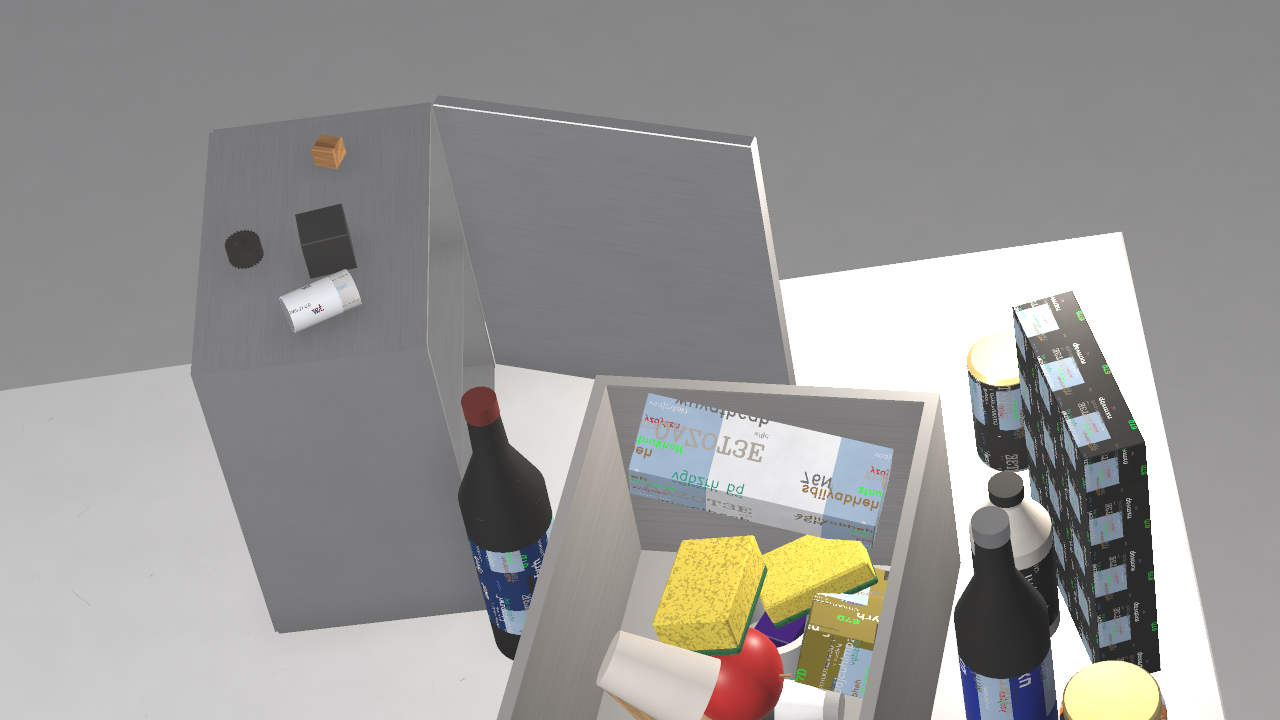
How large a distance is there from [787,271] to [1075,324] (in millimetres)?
1784

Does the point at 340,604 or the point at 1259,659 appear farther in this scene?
the point at 1259,659

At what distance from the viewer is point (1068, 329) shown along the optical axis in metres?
3.097

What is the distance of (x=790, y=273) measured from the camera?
15.978 ft

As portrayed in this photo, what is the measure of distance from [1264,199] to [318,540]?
1931 mm

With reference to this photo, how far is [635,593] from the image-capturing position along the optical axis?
3345mm

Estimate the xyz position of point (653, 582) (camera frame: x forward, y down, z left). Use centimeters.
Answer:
(335.1, 19.9, -1.2)

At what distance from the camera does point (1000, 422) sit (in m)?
3.334

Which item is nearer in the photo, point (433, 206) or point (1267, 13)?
point (433, 206)

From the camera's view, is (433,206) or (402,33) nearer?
(433,206)

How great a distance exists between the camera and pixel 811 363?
351.6cm

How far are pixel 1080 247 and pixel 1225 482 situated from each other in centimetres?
101.8

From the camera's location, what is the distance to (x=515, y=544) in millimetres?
3196

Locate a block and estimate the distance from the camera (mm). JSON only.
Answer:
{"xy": [325, 241], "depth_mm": 3172}

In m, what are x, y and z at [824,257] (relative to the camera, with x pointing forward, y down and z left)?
(4.882, -0.133, -0.240)

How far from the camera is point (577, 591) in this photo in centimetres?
316.7

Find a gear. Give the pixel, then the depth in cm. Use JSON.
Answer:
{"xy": [244, 249], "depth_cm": 321.1}

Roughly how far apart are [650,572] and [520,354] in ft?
0.977

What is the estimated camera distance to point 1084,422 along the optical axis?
302.2cm
